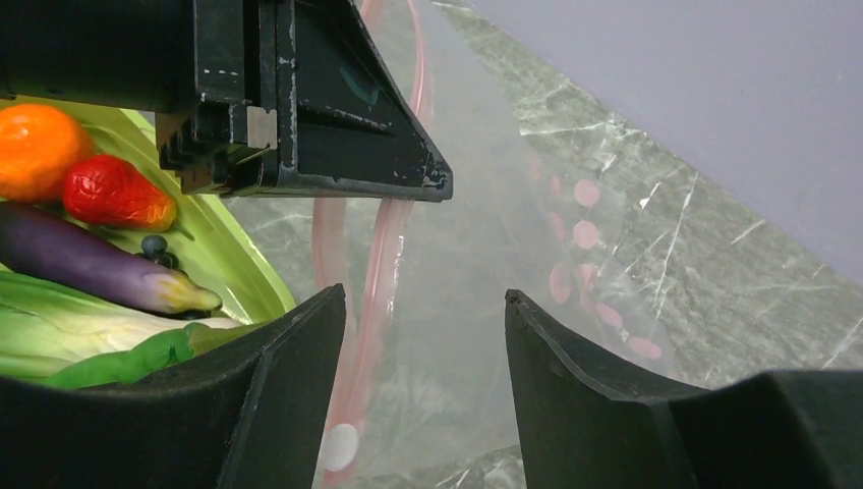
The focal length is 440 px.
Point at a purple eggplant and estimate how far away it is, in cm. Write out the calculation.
Location: (52, 250)
Edge pixels: (96, 295), (113, 244)
Size in pixels = sqrt((113 - 96)**2 + (295 - 244)**2) = 54 px
True size ~ 4.0 cm
Distance = focal length * true size / size in pixels = 440 * 4.0 / 54 = 32.6 cm
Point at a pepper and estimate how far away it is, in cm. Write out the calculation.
Location: (112, 198)
Edge pixels: (117, 226), (125, 161)
Size in pixels = sqrt((125 - 117)**2 + (226 - 161)**2) = 65 px
True size ~ 5.3 cm
Distance = focal length * true size / size in pixels = 440 * 5.3 / 65 = 35.9 cm
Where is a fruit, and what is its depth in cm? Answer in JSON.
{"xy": [46, 142], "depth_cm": 34.3}
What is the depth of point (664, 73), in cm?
48.1
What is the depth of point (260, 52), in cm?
11.3
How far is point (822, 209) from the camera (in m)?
0.472
